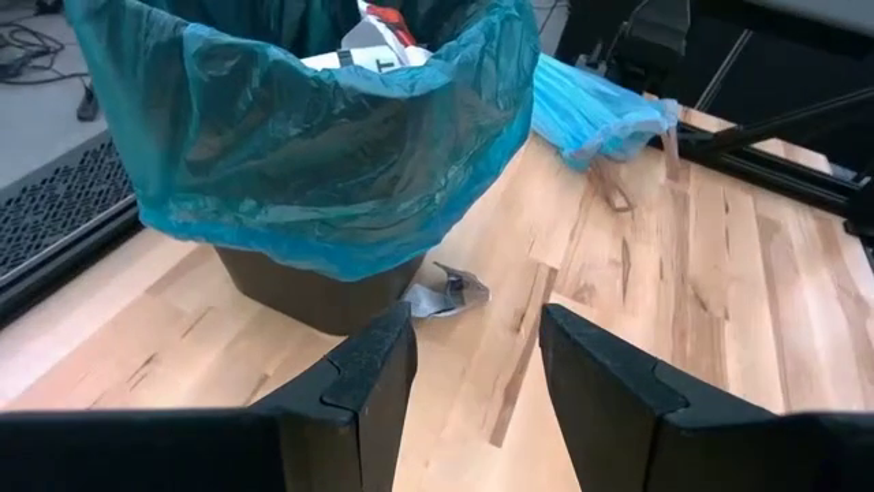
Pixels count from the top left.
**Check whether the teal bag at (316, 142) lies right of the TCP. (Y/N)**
N

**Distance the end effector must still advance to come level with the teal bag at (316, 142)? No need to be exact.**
0.10 m

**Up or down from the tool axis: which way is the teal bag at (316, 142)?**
up

